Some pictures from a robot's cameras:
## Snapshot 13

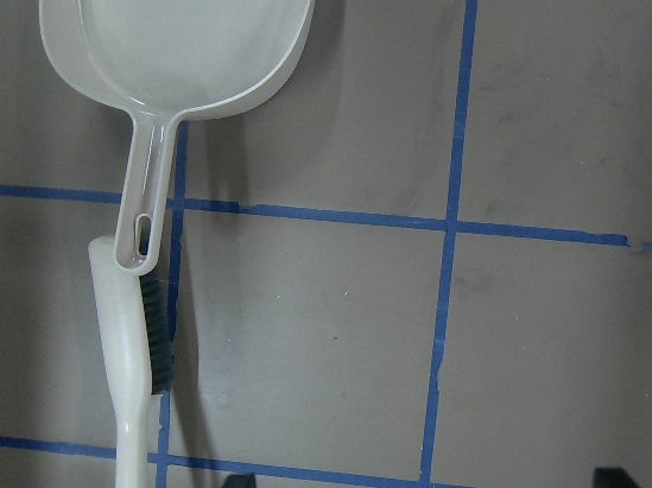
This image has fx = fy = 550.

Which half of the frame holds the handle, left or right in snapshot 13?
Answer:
left
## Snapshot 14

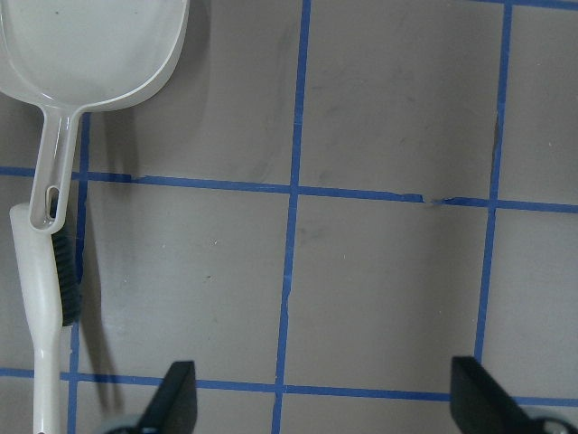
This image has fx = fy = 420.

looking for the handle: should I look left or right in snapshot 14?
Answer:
left
